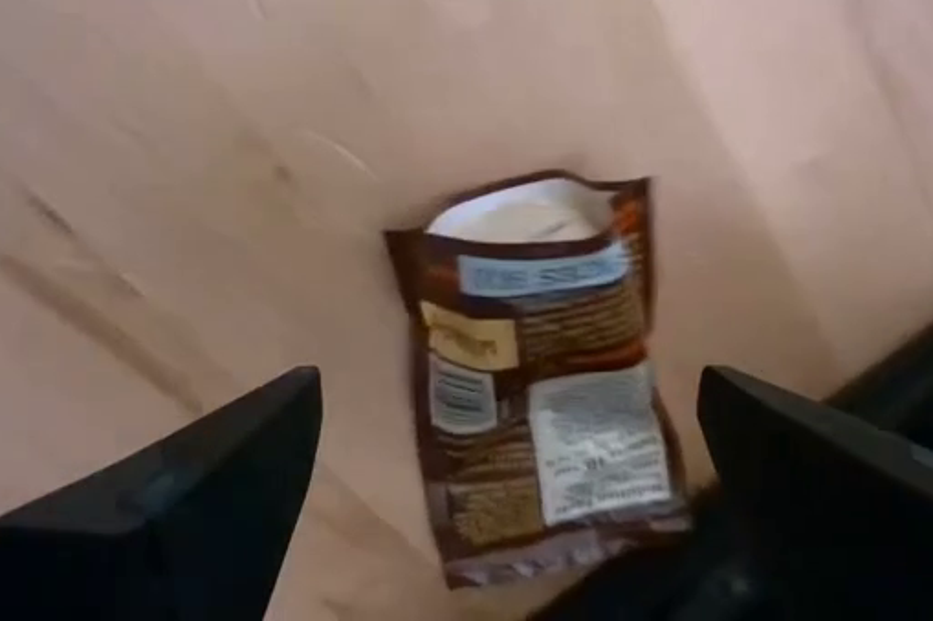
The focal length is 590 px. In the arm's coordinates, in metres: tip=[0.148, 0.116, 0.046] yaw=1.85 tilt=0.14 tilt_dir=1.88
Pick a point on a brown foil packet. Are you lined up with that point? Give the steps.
Brown foil packet: pixel (526, 275)
Going straight down, the gripper lands at: (489, 310)
Error right in the image ≈ 0.009 m
Error up in the image ≈ 0.009 m
Image right, in the arm's axes = (cos(yaw), sin(yaw)) = (cos(1.85), sin(1.85)) = (-0.276, 0.961)
Image up, in the arm's axes = (-sin(yaw), cos(yaw)) = (-0.961, -0.276)
Move = error right × image right + error up × image up = 0.009 × (-0.276, 0.961) + 0.009 × (-0.961, -0.276) = (-0.011, 0.006) m
Target = tip + move = (0.148, 0.116) + (-0.011, 0.006) = (0.137, 0.122) m
Length of the move = √((-0.011)² + 0.006²) = 0.013 m
Lined up (within 0.02 m)? 0.013 < 0.02, so yes
